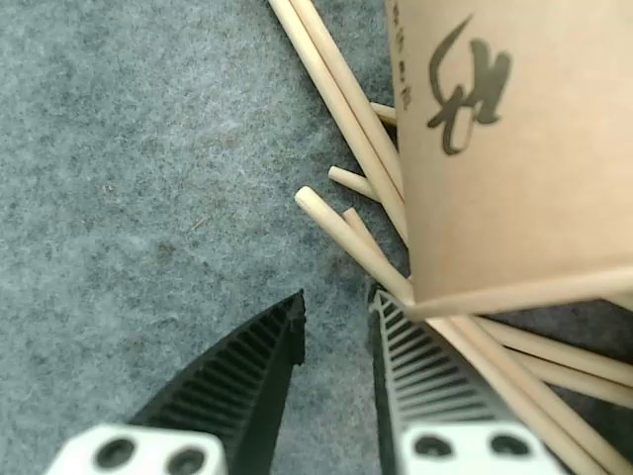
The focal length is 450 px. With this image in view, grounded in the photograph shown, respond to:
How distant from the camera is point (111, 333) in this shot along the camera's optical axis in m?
0.144

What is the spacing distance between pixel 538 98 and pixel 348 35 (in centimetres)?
9.0

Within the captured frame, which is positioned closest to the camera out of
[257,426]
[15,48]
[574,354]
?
[257,426]

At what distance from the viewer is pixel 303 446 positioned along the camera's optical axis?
0.433 feet

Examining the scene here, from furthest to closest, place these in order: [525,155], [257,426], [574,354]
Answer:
[574,354] → [257,426] → [525,155]

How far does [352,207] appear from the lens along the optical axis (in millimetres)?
135

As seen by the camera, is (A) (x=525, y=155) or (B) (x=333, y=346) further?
(B) (x=333, y=346)

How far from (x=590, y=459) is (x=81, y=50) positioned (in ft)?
0.645

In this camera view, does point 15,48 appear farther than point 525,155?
Yes

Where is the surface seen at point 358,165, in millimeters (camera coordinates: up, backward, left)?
(21, -136, -13)

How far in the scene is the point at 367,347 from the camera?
0.430 feet

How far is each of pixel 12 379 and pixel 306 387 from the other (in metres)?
0.100

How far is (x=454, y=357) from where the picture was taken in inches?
3.46

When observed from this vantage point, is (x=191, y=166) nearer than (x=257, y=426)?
No

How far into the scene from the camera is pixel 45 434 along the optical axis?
14.6cm

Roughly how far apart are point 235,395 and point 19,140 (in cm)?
12.8

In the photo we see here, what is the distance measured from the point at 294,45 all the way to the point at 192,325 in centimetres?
9.3

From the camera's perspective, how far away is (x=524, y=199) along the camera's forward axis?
6.2 centimetres

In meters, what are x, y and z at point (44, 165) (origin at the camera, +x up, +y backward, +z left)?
(0.024, -0.153, 0.093)

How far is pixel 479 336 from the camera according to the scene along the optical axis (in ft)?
0.386

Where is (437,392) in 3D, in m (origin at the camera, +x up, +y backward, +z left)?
(-0.027, -0.078, -0.021)

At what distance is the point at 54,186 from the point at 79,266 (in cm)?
2.9

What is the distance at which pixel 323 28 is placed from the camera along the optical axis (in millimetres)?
137
